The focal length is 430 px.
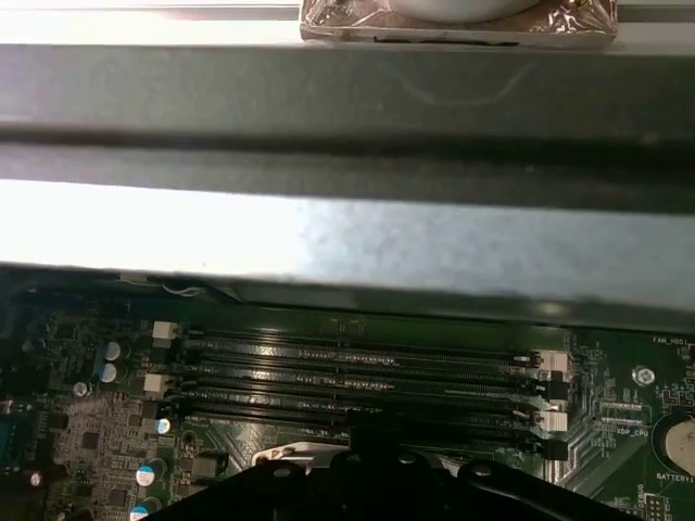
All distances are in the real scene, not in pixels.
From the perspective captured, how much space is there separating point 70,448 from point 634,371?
236mm

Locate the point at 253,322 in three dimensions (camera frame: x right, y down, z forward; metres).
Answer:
(-0.040, 0.025, 0.184)

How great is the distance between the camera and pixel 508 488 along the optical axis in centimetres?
9.8

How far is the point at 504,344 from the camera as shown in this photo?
17.3cm

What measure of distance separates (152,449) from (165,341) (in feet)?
0.16

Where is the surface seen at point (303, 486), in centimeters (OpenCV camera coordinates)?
(-1.1, 5.4, 10.4)

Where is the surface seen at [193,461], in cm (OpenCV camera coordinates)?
(-6.1, 7.8, 17.0)

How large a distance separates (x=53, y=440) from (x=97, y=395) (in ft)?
0.09

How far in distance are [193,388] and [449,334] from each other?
0.354 ft

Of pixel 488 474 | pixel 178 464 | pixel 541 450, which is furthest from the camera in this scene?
pixel 178 464

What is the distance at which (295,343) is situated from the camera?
0.18 m

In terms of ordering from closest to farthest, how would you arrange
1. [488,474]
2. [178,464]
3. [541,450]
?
[488,474], [541,450], [178,464]

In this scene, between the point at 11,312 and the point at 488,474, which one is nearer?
the point at 488,474

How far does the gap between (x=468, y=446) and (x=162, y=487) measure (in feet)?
0.41

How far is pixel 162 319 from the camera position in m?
0.19

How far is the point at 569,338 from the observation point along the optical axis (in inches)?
6.81

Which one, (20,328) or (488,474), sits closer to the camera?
(488,474)

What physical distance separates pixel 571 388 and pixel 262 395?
0.410 feet

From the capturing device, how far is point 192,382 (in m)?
0.18

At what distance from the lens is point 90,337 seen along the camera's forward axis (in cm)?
19.0

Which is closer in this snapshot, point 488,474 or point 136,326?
point 488,474

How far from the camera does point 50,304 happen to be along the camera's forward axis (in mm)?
194

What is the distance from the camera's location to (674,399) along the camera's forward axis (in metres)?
0.17
